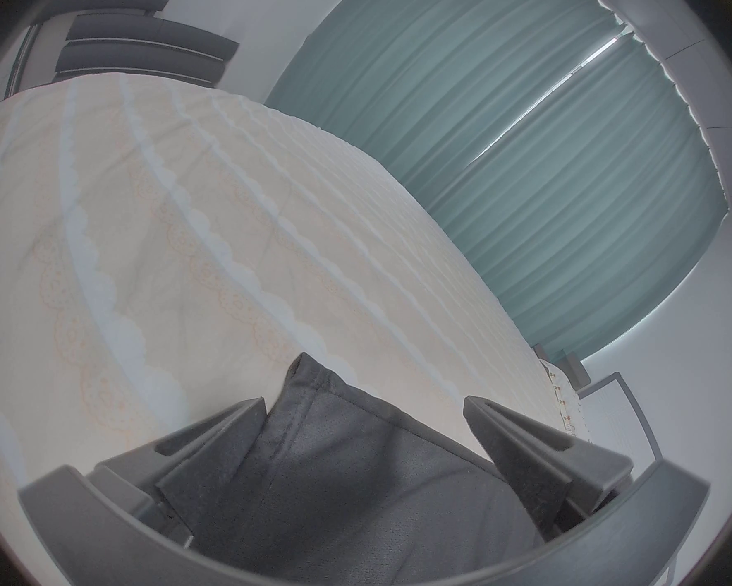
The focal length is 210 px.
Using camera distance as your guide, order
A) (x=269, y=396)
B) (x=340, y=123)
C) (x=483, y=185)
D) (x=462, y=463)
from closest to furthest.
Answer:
(x=269, y=396) < (x=462, y=463) < (x=483, y=185) < (x=340, y=123)

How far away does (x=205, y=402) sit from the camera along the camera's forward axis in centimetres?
7.2

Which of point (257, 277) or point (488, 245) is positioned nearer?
point (257, 277)

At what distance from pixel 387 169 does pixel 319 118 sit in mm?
686

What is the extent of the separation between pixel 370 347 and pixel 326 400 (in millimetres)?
65

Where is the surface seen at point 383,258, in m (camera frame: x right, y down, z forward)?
(0.024, -0.046, 0.284)

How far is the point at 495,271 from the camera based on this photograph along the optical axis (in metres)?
1.280

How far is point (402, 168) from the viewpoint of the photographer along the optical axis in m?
1.254

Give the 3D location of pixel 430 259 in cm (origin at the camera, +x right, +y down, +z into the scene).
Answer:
(13.6, -7.1, 44.4)

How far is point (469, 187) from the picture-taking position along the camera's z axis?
1154 millimetres

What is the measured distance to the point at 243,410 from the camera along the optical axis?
0.069 metres

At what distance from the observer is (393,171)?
4.205ft

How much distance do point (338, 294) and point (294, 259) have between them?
0.149 feet

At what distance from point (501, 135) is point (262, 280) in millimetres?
1507

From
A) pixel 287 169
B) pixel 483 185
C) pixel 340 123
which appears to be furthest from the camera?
pixel 340 123

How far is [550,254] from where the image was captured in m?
1.105

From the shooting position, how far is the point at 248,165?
197 mm

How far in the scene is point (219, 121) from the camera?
210mm

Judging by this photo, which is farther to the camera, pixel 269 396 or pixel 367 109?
pixel 367 109

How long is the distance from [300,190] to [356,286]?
0.144 m

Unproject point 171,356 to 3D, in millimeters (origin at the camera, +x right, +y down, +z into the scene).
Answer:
(-85, 27, 71)

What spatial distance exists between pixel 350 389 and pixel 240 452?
6.9 centimetres

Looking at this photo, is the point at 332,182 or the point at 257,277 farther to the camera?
the point at 332,182
